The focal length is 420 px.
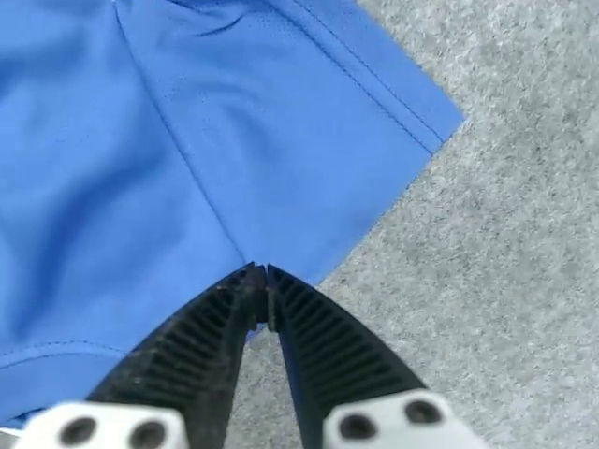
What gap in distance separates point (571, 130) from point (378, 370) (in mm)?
158

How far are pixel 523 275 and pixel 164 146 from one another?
0.176 metres

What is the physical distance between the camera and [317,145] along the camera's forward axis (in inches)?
6.72

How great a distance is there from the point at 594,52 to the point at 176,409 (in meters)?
0.204

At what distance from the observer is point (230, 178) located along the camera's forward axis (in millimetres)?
166

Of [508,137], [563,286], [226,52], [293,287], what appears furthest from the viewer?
[563,286]

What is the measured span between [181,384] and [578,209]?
198 millimetres

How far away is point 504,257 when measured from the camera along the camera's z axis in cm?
20.3

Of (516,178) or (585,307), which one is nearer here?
(516,178)

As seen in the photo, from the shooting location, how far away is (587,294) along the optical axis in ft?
0.718

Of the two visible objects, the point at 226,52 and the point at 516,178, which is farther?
the point at 516,178

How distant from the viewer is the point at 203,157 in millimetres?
161

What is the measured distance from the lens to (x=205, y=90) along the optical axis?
0.158m

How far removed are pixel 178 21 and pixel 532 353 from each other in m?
0.232

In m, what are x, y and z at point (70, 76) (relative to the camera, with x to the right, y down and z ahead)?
(-0.076, -0.049, 0.146)

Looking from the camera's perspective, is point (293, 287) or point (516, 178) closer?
point (293, 287)

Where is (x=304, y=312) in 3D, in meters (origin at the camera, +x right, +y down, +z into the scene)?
(0.003, 0.024, 0.110)

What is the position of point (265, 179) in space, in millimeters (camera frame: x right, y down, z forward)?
(-12, -16, 170)

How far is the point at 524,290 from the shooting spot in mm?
211

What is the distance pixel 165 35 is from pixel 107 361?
130 mm

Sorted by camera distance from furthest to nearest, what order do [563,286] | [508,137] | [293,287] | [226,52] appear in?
1. [563,286]
2. [508,137]
3. [226,52]
4. [293,287]

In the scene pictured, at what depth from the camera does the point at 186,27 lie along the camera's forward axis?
15.0cm

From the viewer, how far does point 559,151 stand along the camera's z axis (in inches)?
7.41
